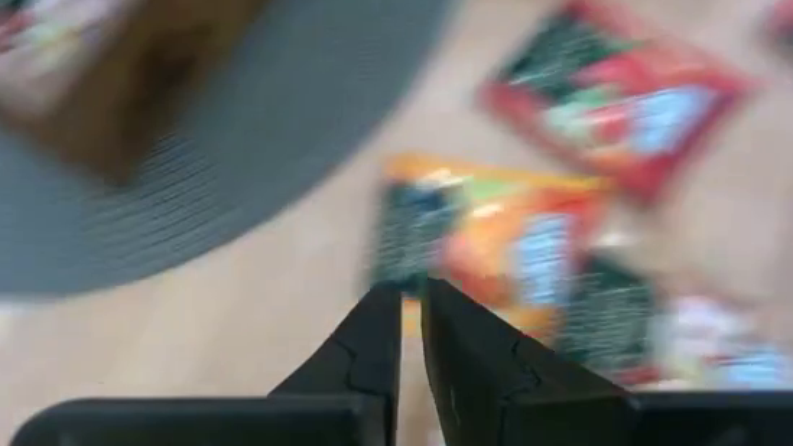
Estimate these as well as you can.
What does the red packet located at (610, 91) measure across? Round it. approximately 7 centimeters
